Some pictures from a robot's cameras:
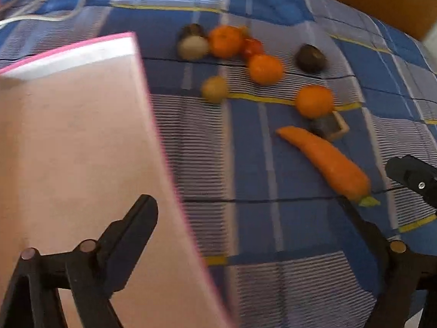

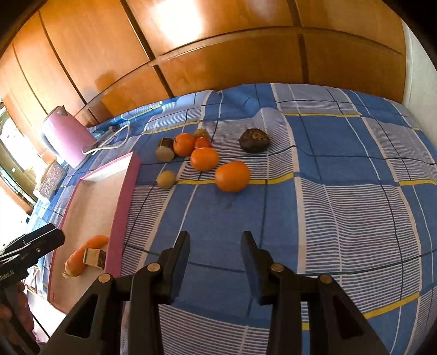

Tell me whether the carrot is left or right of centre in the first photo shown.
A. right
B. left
A.
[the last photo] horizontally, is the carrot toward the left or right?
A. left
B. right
A.
